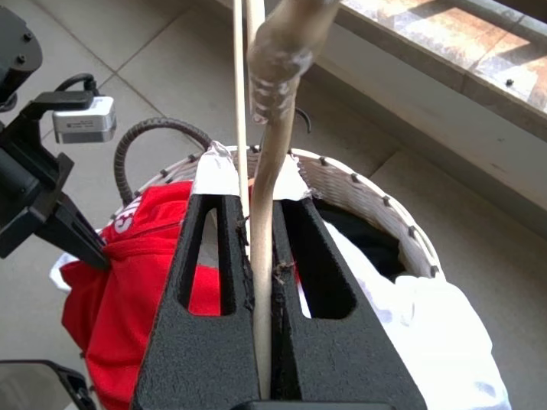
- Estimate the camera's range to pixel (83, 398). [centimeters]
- 56.0cm.
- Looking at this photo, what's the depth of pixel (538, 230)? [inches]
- 30.2in.
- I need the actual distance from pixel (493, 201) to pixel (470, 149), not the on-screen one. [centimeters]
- 11.8cm.
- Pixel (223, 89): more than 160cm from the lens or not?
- No.
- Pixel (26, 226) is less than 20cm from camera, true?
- No.
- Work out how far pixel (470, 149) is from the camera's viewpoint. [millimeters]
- 726mm.
